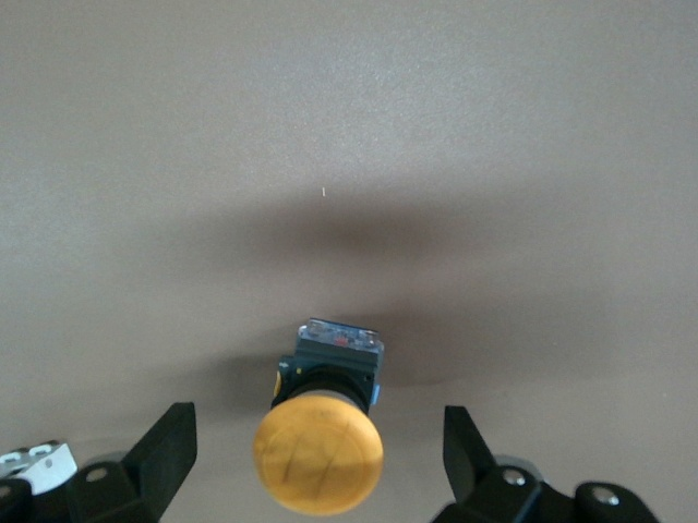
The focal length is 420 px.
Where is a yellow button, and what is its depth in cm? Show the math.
Location: (319, 447)
Edge pixels: (254, 455), (382, 455)
Apparent size = 382 - 254 = 128 px
True size ~ 3.7 cm
Depth = focal length * true size / apparent size = 420 * 3.7 / 128 = 12.1 cm
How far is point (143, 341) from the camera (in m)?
0.201
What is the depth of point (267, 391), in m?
0.203
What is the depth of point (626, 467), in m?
0.203
